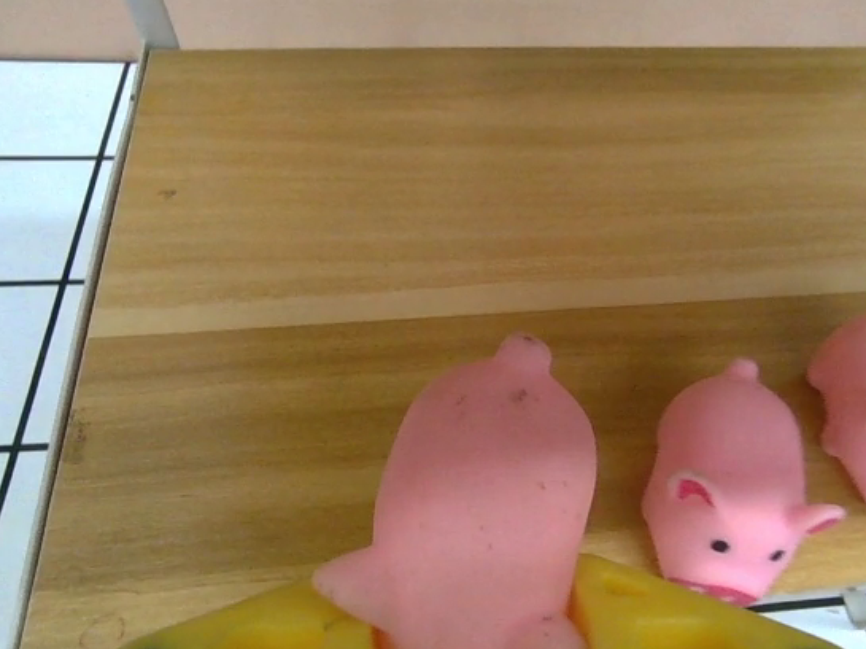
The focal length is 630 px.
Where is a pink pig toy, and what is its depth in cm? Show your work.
Location: (461, 582)
Edge pixels: (360, 618), (595, 463)
Span in the image = sqrt((595 - 360)^2 + (618 - 463)^2) = 282 px
True span ≈ 3.4 cm
Depth = focal length * true span / span in the image = 630 * 3.4 / 282 = 7.6 cm
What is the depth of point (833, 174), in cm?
20.8
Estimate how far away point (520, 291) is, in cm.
17.3
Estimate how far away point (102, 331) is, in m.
0.16
